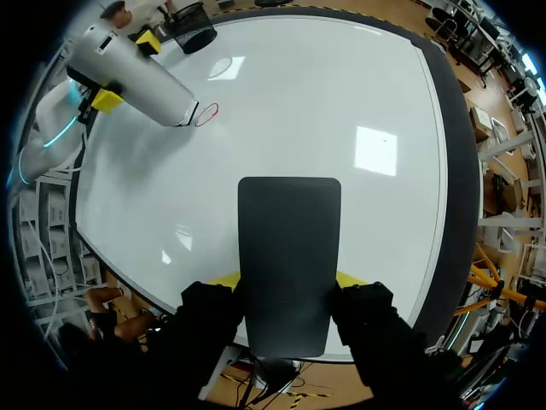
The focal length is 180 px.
1. How distant is the spot at pixel [269, 192] from the spot at pixel [252, 79], in cm?
Approx. 21.6 cm
2. How far is the spot at pixel [213, 131] from where the picture was taken, in cm?
Approx. 21.1 cm
3. From the camera's point of view, is the spot at pixel [157, 108] or the spot at pixel [361, 121] farther away?
The spot at pixel [361, 121]
4. please estimate depth for the spot at pixel [252, 79]
(Unit: cm)
Approx. 20.9 cm
5. From where the camera stands, is the spot at pixel [269, 192] or the spot at pixel [223, 62] closer?
The spot at pixel [269, 192]
